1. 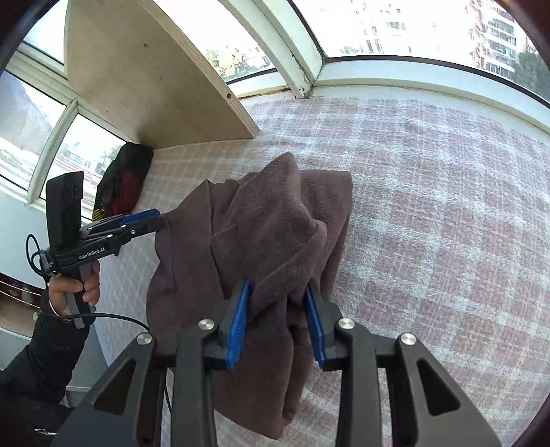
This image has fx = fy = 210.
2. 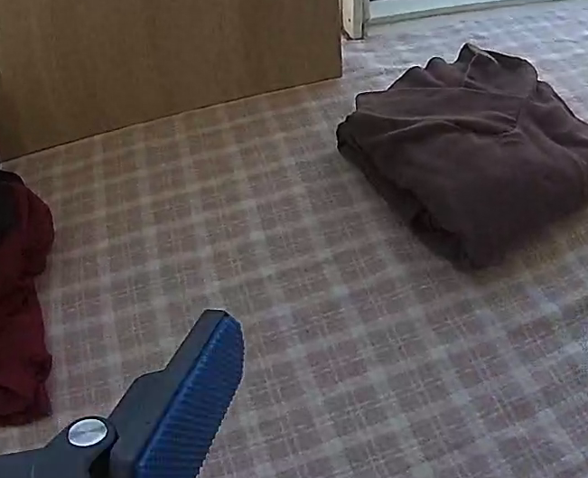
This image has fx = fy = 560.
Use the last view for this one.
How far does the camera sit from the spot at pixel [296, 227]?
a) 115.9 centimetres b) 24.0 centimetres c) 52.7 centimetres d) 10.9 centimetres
c
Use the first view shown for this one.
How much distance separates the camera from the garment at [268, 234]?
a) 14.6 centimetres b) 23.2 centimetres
a
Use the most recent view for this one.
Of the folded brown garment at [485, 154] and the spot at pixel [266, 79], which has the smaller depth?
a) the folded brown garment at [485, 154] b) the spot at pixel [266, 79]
a
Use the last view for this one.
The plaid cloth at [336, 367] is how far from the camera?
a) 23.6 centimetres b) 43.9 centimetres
b
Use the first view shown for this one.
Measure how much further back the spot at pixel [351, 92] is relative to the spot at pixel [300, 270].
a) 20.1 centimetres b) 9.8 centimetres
b
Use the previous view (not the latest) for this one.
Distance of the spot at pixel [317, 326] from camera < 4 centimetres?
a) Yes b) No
b
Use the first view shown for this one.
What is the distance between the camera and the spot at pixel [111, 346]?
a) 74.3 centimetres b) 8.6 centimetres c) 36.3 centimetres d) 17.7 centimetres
c
